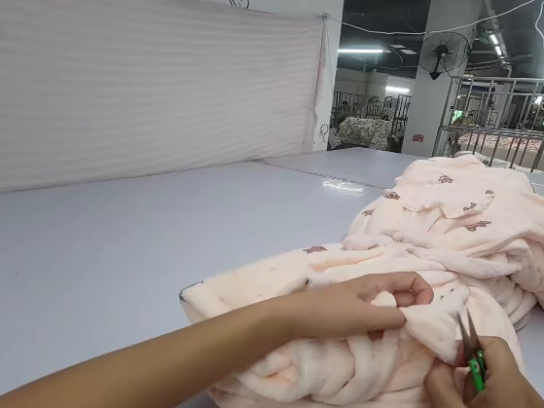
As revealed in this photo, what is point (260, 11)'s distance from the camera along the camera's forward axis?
1.329 m

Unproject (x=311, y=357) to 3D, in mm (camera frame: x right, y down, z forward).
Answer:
(32, 152, 248)

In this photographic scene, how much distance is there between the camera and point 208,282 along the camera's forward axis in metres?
0.345

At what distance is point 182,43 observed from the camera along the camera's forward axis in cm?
116.3

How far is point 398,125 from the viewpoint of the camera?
4738mm

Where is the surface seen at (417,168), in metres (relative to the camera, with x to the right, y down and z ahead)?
(0.291, -0.094, 0.567)

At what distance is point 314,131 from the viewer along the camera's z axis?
2128 mm

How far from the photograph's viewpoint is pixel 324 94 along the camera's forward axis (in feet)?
6.468

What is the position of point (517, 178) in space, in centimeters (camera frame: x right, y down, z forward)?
(46.8, -5.9, 48.9)

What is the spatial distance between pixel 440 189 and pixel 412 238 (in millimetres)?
181

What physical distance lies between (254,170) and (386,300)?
152.0 centimetres

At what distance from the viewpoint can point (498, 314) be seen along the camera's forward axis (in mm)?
297

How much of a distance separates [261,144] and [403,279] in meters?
1.563

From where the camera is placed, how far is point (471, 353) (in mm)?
195

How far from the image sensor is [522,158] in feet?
8.477

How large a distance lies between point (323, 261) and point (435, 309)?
0.463 feet

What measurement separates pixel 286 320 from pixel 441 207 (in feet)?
1.004
